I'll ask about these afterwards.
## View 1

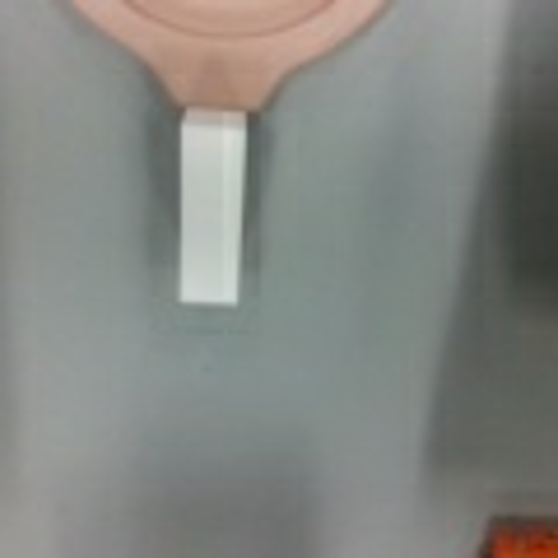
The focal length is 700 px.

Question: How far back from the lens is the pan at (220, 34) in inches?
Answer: 9.0in

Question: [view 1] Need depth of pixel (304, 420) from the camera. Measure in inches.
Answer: 11.8in

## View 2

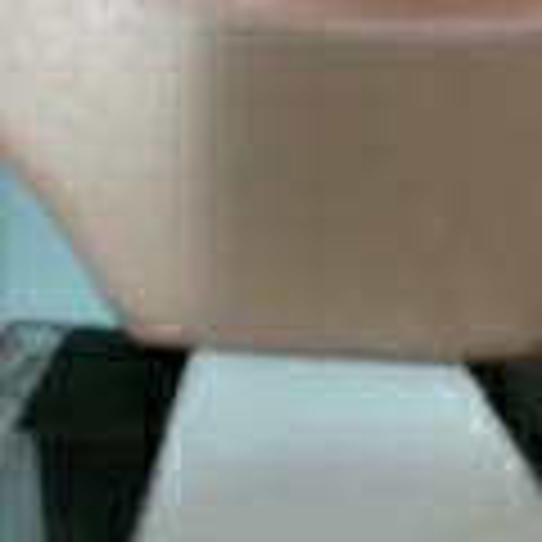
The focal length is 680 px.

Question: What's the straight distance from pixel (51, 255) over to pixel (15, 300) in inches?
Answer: 1.0in

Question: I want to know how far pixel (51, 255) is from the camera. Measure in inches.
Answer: 11.3in

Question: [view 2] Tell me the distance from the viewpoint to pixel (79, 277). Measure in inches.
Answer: 11.4in

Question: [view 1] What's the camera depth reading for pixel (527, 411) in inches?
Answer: 12.1in

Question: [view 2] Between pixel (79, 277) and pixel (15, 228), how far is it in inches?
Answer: 1.2in

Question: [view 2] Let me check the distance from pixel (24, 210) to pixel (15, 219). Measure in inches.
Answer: 0.2in

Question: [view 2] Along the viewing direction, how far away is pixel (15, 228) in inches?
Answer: 11.1in

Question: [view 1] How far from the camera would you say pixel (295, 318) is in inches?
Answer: 11.1in

